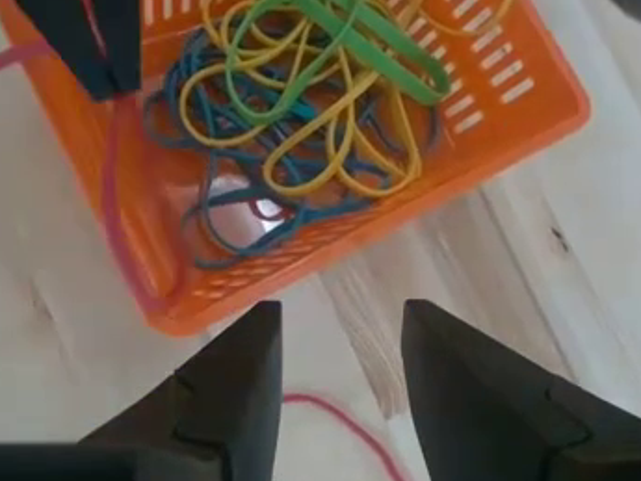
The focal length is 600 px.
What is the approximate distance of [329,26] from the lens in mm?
210

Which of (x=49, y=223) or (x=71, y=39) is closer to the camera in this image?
(x=71, y=39)

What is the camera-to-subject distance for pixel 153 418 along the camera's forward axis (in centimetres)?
6.3

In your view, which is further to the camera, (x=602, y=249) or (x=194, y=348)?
(x=602, y=249)

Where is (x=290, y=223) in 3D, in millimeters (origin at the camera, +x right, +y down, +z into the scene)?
(-11, -6, 209)

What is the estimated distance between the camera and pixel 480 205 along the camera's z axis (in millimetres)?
245

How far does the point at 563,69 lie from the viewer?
0.192 m

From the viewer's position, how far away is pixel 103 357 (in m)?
0.190

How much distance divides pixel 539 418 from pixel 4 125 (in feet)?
0.624

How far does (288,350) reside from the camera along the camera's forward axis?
210mm

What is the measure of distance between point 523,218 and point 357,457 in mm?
116

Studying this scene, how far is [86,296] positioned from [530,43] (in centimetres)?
16.6

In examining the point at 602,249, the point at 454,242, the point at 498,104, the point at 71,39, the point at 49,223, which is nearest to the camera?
the point at 71,39

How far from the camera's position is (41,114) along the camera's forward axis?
0.198 meters

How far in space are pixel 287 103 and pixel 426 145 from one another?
0.060 meters

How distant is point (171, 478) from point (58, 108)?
0.445 feet

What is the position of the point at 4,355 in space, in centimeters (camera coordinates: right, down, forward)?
(-9.8, 3.6, 18.2)

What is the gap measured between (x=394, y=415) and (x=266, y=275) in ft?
0.296

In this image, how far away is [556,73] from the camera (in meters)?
0.193

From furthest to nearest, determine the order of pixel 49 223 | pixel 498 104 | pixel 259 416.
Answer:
pixel 498 104, pixel 49 223, pixel 259 416

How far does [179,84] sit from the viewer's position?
20.7 cm

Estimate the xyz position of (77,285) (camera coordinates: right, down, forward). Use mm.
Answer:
(-79, 14, 192)

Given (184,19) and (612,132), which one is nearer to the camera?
(184,19)
